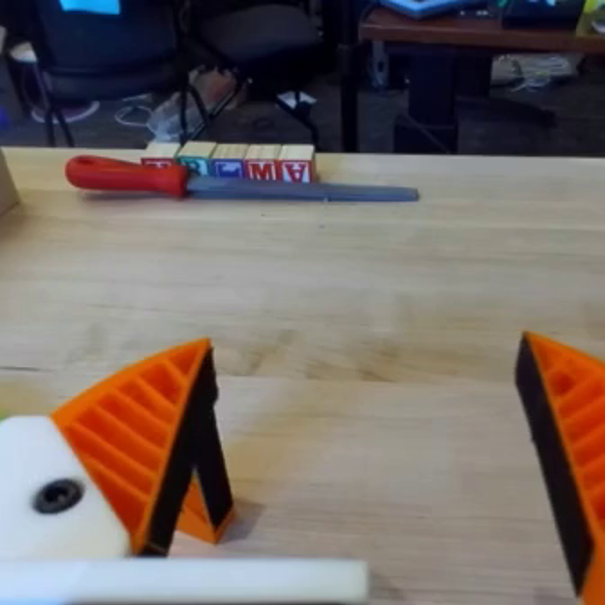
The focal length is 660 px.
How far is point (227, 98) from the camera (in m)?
2.604
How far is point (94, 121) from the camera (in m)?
2.912
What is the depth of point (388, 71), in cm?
305.3
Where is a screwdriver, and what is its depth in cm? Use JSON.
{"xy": [103, 173], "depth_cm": 56.6}
